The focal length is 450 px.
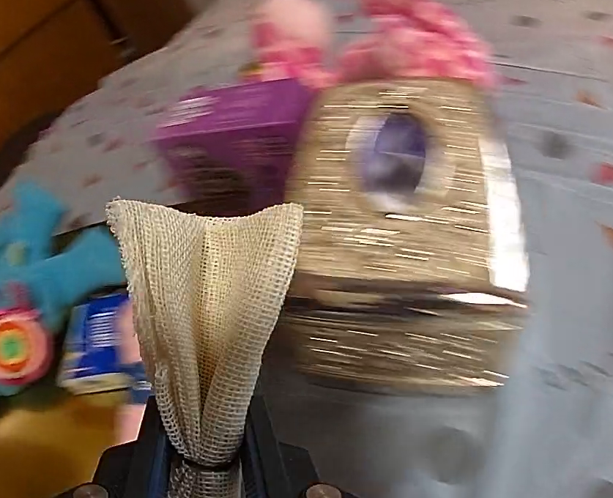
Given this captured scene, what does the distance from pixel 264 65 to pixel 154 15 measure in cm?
119.5

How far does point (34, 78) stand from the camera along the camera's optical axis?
38.69 inches

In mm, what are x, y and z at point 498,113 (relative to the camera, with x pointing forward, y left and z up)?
(383, -184, 126)

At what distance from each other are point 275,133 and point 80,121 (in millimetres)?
574

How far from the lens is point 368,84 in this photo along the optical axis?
0.270 meters

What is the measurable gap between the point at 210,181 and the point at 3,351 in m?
0.210

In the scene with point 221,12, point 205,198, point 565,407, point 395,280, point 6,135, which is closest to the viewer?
point 395,280

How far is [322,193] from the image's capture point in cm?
21.5

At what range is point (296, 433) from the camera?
24.6cm

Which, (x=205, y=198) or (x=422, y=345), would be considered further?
(x=205, y=198)

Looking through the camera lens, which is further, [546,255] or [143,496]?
[546,255]

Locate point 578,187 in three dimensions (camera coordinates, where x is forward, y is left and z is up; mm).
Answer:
(307, -218, 51)

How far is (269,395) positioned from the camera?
267 millimetres

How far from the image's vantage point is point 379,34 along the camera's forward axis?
0.890 ft

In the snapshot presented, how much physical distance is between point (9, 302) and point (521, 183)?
0.412m

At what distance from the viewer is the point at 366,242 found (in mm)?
192

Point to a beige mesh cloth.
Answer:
[210,305]

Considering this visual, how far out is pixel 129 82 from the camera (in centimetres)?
72.7
